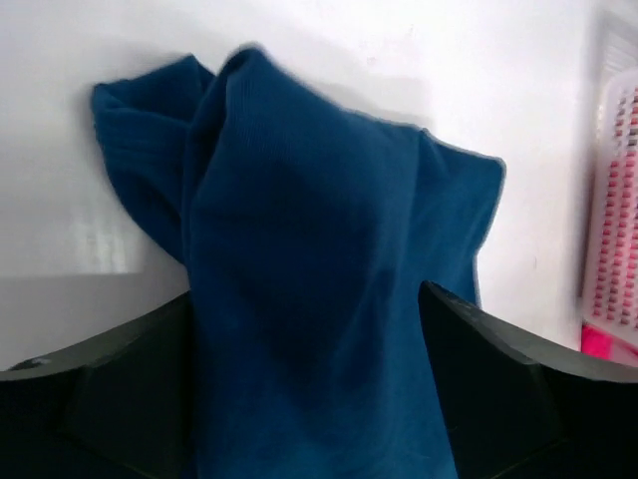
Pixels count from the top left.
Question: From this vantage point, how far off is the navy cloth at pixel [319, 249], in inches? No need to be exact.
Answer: 4 inches.

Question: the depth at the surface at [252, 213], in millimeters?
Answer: 106 millimeters.

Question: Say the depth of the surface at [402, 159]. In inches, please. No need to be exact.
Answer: 5 inches.

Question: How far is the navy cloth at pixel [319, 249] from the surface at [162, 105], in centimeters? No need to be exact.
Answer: 7 centimeters.

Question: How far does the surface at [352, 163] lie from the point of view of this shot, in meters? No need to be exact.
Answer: 0.11 meters.

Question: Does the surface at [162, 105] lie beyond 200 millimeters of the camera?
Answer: No.

